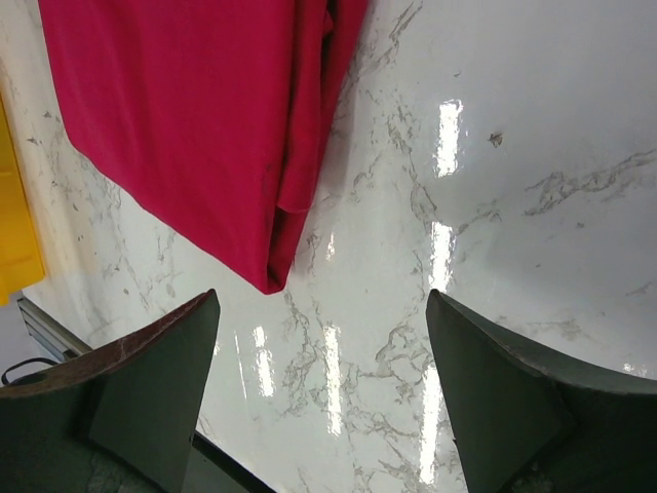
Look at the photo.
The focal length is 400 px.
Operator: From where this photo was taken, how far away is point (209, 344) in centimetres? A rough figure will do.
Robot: 14 centimetres.
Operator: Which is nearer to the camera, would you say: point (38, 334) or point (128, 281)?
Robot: Point (128, 281).
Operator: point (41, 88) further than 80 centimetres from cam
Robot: No.
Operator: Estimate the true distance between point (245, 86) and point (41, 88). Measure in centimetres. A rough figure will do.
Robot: 30 centimetres.
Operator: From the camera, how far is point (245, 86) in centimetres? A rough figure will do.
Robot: 18 centimetres.
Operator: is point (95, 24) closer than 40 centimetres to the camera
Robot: Yes.
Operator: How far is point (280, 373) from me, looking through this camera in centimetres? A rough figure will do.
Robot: 28 centimetres.
